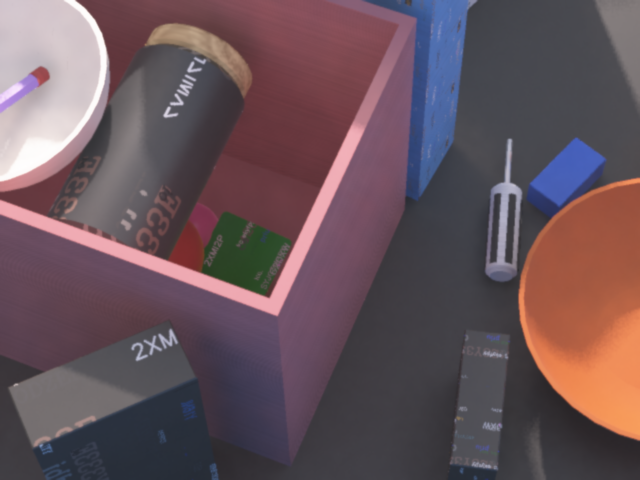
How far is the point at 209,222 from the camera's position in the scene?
105.9 centimetres

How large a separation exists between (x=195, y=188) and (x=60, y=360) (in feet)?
0.533

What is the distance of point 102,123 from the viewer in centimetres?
93.9

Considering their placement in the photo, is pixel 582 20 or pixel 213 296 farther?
pixel 582 20

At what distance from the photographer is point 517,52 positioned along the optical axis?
116.7cm

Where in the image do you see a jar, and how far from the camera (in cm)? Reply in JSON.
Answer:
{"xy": [157, 141], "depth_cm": 92.2}

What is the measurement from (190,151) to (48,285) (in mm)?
111

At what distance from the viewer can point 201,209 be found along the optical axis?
1.062 metres

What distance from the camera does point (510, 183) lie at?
1093mm

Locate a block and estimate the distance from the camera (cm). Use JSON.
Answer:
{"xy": [566, 178], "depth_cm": 109.2}

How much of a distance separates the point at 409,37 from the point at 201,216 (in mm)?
217

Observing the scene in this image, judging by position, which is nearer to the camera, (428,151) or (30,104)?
(30,104)

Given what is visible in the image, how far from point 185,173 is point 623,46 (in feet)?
1.290

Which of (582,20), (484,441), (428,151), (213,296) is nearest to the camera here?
(213,296)

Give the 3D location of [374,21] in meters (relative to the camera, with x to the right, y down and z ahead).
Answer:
(0.031, -0.124, 0.918)

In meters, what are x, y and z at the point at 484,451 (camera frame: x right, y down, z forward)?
(0.097, 0.124, 0.951)

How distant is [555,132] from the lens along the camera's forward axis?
1134 millimetres

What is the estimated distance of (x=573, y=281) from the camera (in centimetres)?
106.3

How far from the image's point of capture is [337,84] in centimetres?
99.0
